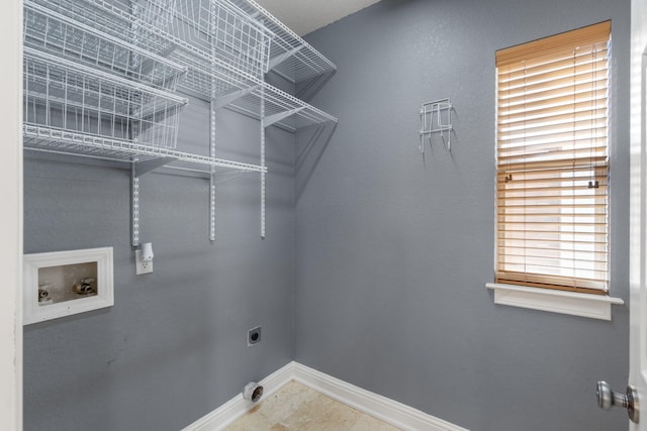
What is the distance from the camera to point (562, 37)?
1.29 m

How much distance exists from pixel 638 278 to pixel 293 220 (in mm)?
1799

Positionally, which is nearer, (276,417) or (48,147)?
(48,147)

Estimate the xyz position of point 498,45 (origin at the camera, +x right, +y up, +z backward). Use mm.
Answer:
(861, 834, -1426)

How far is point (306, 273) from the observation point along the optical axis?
2.13 meters

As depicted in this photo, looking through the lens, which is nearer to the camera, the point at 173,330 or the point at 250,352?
the point at 173,330

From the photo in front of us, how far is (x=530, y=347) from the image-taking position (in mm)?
1356

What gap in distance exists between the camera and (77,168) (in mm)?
1136

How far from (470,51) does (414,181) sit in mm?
709

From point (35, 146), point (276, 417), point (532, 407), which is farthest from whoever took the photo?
point (276, 417)

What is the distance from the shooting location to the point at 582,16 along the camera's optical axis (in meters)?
1.24

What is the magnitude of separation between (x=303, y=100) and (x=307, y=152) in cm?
39

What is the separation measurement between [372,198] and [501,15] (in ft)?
3.65

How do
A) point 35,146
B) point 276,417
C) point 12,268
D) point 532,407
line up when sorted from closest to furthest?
1. point 12,268
2. point 35,146
3. point 532,407
4. point 276,417

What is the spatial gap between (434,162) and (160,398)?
1851mm

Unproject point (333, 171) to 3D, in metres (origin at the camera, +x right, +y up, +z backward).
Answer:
(0.07, 0.30, -1.98)

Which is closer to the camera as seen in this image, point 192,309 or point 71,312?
point 71,312

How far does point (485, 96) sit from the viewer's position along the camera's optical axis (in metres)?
1.46

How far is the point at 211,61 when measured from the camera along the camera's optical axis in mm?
1181

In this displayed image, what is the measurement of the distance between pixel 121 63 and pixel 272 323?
5.53 feet

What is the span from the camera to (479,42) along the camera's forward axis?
4.83 ft

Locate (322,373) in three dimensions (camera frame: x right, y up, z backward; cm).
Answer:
(0, -111, -203)

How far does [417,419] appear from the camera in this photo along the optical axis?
5.41 ft
